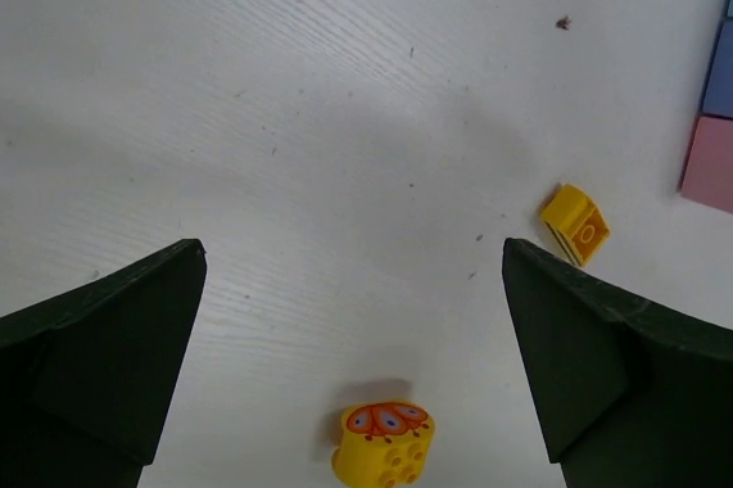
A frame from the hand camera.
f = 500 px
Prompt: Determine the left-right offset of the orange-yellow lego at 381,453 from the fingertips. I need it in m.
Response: Right: 0.013 metres.

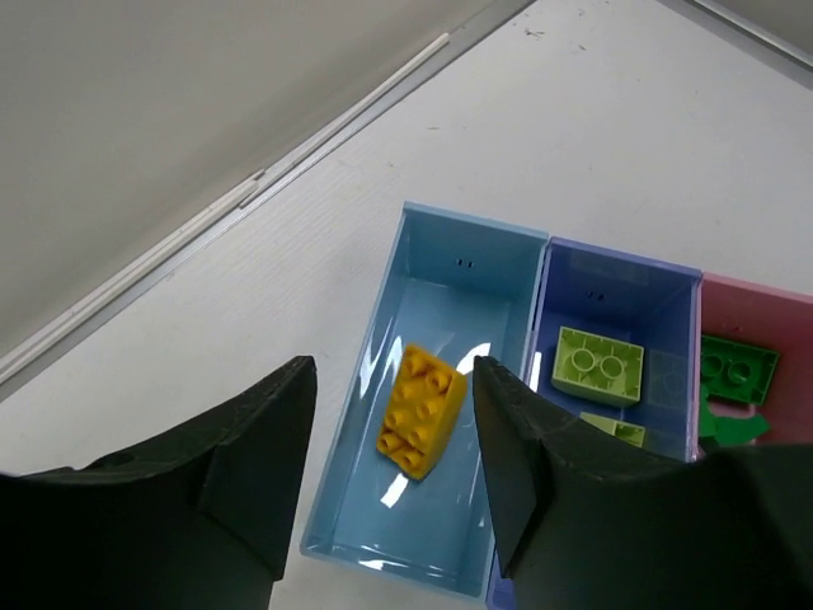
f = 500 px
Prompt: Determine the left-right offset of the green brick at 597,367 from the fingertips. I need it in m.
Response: Right: 0.110 metres.

